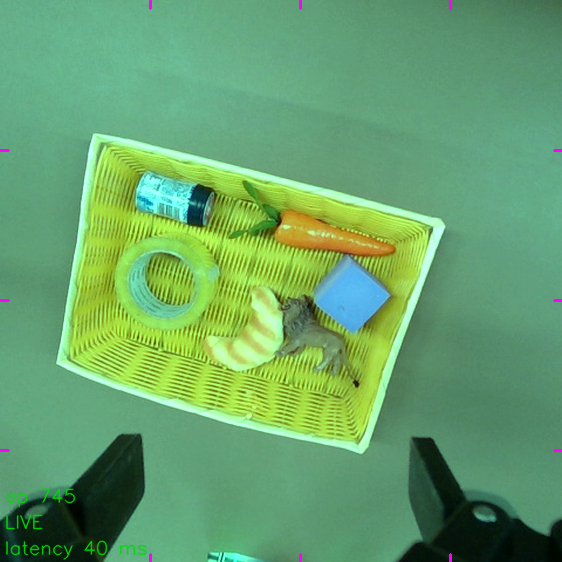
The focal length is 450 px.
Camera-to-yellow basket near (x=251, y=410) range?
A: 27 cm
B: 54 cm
B
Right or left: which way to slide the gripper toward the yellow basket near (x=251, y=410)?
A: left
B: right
A
